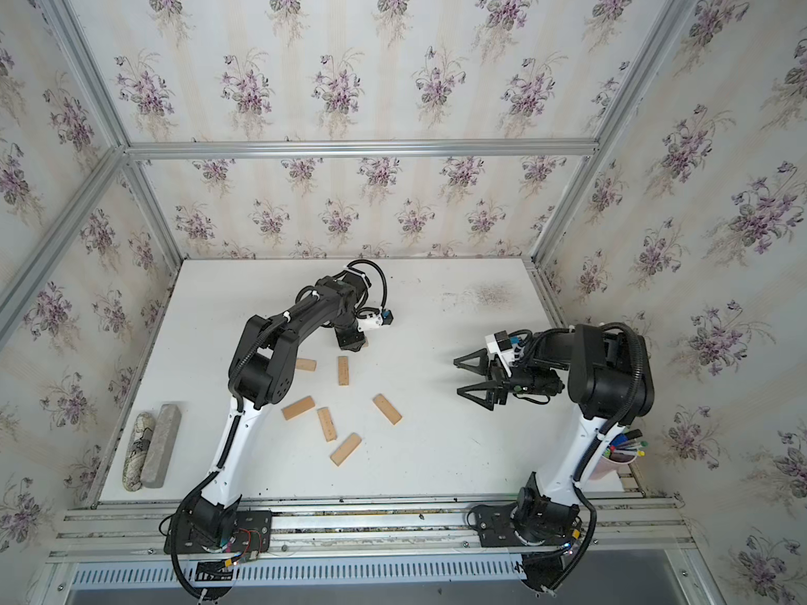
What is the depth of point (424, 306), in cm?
111.7
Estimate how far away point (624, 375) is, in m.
0.547
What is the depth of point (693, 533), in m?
0.747
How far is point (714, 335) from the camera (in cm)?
70.9
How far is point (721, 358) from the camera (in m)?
0.696
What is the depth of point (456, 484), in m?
0.817
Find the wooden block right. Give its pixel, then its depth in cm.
(386, 406), 91.3 cm
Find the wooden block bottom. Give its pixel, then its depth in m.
(340, 455), 0.837 m
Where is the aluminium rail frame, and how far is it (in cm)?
(648, 529), 75.2 cm
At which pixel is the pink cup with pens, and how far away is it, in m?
(622, 449), 0.766 m
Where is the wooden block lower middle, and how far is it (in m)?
(328, 428), 0.873 m
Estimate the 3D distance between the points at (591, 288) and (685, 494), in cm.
50.8
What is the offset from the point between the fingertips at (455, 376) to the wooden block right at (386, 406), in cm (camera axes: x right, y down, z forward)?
-14.8, 8.7, 6.8
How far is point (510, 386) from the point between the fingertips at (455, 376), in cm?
11.3
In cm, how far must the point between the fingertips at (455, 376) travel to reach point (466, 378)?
14.0
